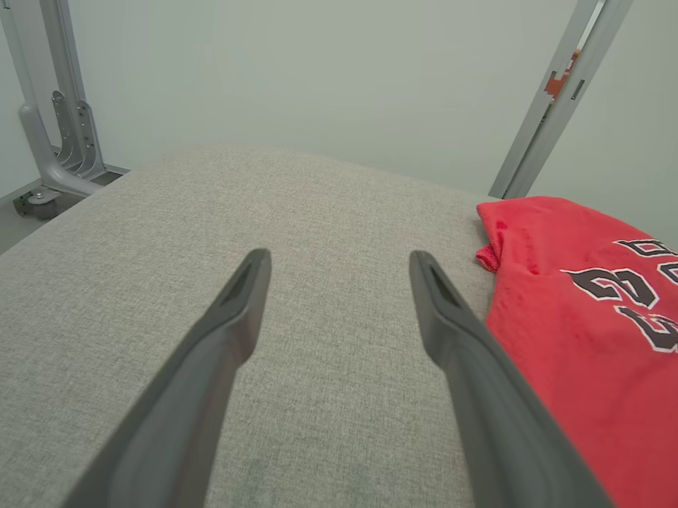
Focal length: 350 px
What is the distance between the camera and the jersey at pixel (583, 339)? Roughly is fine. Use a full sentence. Seen from the camera, the jersey at pixel (583, 339) lies at a depth of 23 centimeters.
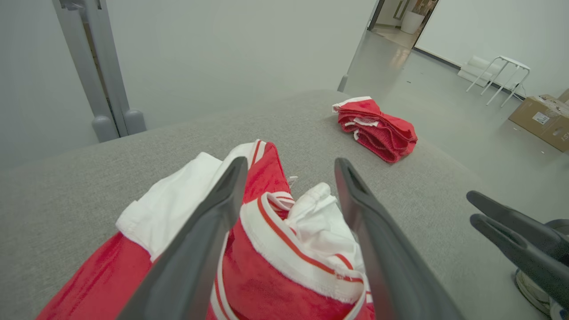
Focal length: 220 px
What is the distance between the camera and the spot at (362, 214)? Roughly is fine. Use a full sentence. Seen from the camera, the spot at (362, 214) lies at a depth of 7 centimeters.
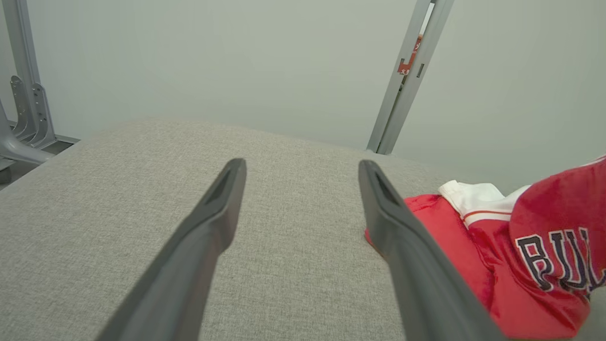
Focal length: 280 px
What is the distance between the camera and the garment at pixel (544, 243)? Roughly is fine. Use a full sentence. Seen from the camera, the garment at pixel (544, 243) lies at a depth of 27 centimeters.
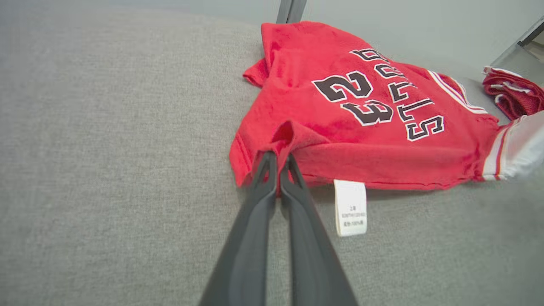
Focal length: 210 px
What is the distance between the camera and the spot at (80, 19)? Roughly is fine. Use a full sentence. Seen from the camera, the spot at (80, 19) lies at a depth of 25 centimeters.
